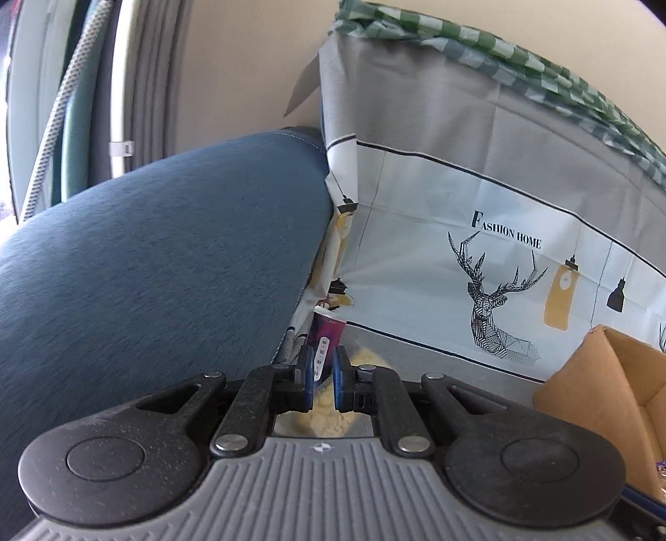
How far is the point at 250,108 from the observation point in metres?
0.615

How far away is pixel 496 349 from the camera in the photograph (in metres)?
0.384

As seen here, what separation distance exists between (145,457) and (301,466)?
3.4 cm

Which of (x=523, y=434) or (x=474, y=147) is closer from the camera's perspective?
(x=523, y=434)

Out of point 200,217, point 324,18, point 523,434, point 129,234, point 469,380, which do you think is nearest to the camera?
point 523,434

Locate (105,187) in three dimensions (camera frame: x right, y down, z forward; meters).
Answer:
(-0.157, -0.066, 0.176)

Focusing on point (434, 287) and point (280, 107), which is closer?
point (434, 287)

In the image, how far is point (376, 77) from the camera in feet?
1.274

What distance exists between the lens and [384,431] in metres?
0.064

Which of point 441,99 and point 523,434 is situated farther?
point 441,99

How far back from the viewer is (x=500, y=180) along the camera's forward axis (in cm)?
41.7

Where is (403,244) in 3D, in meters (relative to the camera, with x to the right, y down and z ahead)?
(0.117, -0.050, 0.449)

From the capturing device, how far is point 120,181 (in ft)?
0.619

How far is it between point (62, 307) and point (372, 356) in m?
0.262

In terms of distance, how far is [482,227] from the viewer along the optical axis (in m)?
0.435

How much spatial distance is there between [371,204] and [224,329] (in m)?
0.353

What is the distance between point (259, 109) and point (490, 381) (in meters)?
0.678

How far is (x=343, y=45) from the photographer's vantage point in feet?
1.169

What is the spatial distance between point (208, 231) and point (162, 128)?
0.656 meters

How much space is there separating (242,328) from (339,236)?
22.0 centimetres

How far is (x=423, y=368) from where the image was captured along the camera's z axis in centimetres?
33.3

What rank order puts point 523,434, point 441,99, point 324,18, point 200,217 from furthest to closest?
point 324,18
point 441,99
point 200,217
point 523,434

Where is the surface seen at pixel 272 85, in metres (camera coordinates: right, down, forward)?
(-0.113, -0.425, 0.582)
